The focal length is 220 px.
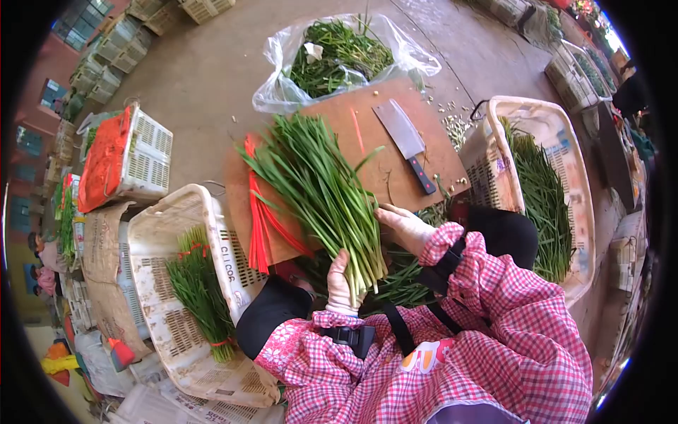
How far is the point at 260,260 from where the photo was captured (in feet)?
1.651

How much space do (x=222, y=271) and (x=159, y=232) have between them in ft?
1.369

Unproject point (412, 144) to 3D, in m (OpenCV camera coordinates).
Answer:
(0.198, -0.154, 0.495)

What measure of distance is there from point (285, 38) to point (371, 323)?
0.970 metres

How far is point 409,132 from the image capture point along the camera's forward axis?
50.1cm

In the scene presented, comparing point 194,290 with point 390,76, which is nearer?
point 390,76

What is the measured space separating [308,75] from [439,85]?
2.053 ft

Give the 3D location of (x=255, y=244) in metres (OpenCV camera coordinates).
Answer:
(-0.189, 0.091, 0.509)

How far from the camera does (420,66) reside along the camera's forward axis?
1.870 feet

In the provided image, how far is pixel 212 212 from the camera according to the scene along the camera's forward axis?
49.4 centimetres

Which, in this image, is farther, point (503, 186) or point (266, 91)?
point (266, 91)

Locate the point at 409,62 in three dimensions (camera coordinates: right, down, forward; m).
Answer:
(0.249, -0.463, 0.555)

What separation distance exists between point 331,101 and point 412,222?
0.396 m

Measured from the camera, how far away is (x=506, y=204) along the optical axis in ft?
1.481

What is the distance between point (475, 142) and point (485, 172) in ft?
0.335

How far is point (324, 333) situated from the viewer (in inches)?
13.77

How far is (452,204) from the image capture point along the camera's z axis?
0.716 m

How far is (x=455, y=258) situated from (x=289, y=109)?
59.4cm

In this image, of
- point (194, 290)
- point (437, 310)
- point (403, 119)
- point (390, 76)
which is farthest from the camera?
point (194, 290)

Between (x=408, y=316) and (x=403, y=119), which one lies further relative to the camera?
(x=403, y=119)

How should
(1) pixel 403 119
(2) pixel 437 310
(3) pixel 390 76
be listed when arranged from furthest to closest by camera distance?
(3) pixel 390 76 → (1) pixel 403 119 → (2) pixel 437 310

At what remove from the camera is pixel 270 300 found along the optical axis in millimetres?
479

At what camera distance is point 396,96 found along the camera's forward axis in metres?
0.530
